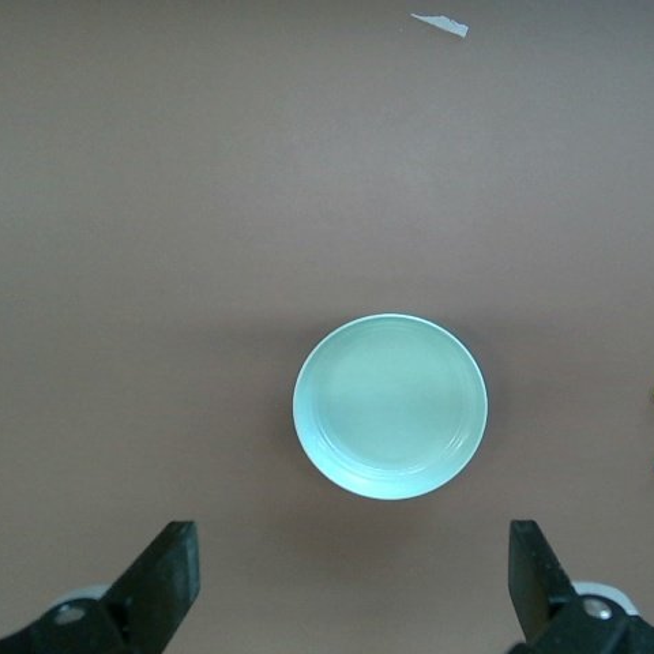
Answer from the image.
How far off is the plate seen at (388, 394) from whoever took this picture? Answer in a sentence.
The plate seen at (388, 394) lies at roughly 55.7 centimeters from the camera.
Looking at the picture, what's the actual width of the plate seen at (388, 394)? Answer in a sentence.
Side to side, the width of the plate seen at (388, 394) is about 19.7 centimeters.
